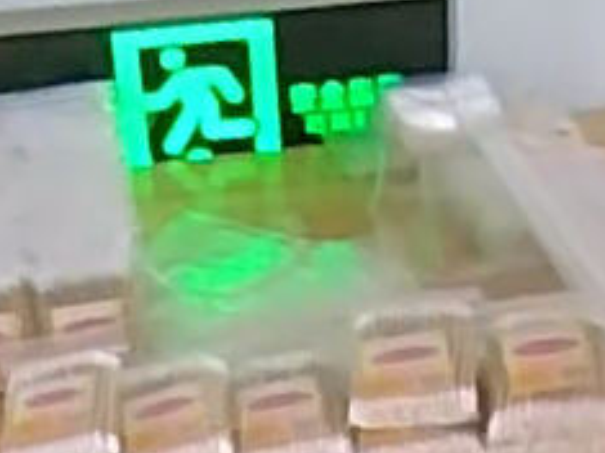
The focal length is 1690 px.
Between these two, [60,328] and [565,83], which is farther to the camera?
[565,83]

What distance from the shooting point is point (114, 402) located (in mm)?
804

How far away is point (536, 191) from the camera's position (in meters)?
0.959

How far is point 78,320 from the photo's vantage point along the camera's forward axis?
0.904 meters

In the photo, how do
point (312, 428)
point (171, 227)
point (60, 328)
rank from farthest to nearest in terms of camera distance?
point (171, 227), point (60, 328), point (312, 428)

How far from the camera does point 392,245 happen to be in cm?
95.9

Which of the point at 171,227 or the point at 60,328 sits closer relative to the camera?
the point at 60,328

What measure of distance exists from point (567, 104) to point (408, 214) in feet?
0.730

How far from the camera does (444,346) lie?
78.5 cm

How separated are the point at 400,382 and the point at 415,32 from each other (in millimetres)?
365

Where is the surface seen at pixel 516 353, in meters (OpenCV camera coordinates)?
(0.098, 0.059, 0.786)

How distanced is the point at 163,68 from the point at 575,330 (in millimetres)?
397

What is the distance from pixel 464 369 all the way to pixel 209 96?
0.361 metres

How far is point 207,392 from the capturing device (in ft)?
2.634

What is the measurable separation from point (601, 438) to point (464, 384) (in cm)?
6.6

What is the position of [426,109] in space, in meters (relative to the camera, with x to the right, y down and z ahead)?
(0.076, -0.072, 1.044)

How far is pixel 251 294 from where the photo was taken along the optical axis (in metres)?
0.926

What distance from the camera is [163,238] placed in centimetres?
104.8

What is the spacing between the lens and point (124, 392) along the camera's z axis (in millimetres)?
810

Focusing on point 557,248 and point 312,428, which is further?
point 557,248

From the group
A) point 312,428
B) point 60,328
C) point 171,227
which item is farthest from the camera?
point 171,227

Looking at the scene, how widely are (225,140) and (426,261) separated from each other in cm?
22.3

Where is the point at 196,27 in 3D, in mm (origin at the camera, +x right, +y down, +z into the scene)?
(-68, -128, 1078)
